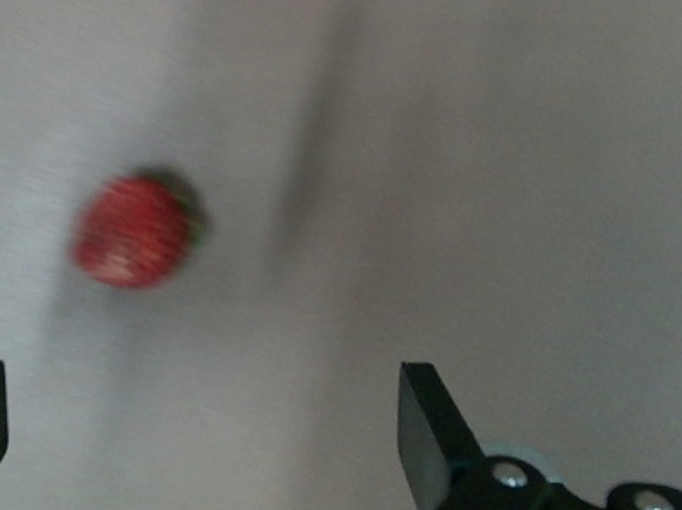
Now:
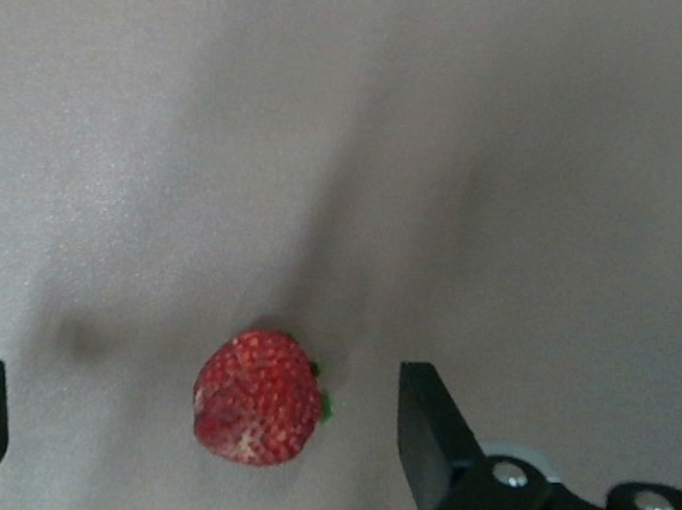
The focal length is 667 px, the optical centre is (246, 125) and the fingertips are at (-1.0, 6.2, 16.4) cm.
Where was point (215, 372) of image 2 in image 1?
[86, 212]
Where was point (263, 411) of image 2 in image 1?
[131, 237]
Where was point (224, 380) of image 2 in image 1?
[94, 217]
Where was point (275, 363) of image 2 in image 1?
[141, 201]
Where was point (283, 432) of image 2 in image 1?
[153, 253]
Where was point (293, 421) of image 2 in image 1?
[161, 244]
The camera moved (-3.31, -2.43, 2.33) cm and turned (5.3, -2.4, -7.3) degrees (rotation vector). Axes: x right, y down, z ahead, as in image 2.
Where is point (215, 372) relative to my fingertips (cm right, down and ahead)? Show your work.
In image 1: (86, 212)
Lens distortion: small
Without the rotation = (86, 212) rotated by (-5.3, 2.4, 7.3) degrees = (99, 255)
Shift in y = 255 - 372 = -117 px
Pixels from centre = 255 - 125 = 130 px
Depth = (focal length × move down - pixels from centre × move ahead) / shift = (667 × (-2.43) - 130 × 2.33) / (-117) = (-1620.81 - 302.9) / (-117) = -1923.71 / (-117) = 16.4 cm
Right of the camera = (x - centre x) × depth / focal length = (215 - 246) × 16.4 / 667 = -0.8 cm
Down from the camera = (y - centre y) × depth / focal length = (372 - 125) × 16.4 / 667 = 6.1 cm
Offset = (right, down, depth) - fingertips = (-0.8, 6.1, 16.4) - (-1.0, 6.2, 16.4) = (0.2, -0.1, 0.0) cm
If I closed now, would that point be between the fingertips? yes
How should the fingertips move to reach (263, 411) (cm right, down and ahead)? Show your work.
In image 1: (131, 237)
Lens distortion: small
Without the rotation = (131, 237) rotated by (-5.3, 2.4, 7.3) degrees = (140, 286)
Shift in y = 286 - 411 = -125 px
Pixels from centre = 286 - 125 = 161 px
Depth = (focal length × move down - pixels from centre × move ahead) / shift = (667 × (-2.43) - 161 × 2.33) / (-125) = (-1620.81 - 375.13) / (-125) = -1995.94 / (-125) = 16.0 cm
Right of the camera = (x - centre x) × depth / focal length = (263 - 246) × 16.0 / 667 = 0.4 cm
Down from the camera = (y - centre y) × depth / focal length = (411 - 125) × 16.0 / 667 = 6.9 cm
Offset = (right, down, depth) - fingertips = (0.4, 6.9, 16.0) - (-1.0, 6.2, 16.4) = (1.4, 0.7, -0.4) cm
If I closed now, would that point be between the fingertips? yes
